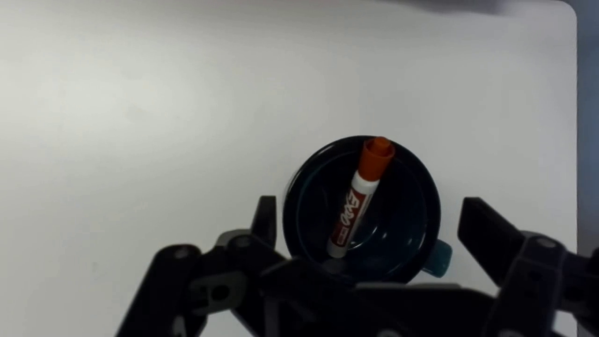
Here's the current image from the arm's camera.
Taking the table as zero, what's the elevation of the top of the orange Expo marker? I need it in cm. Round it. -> 11 centimeters
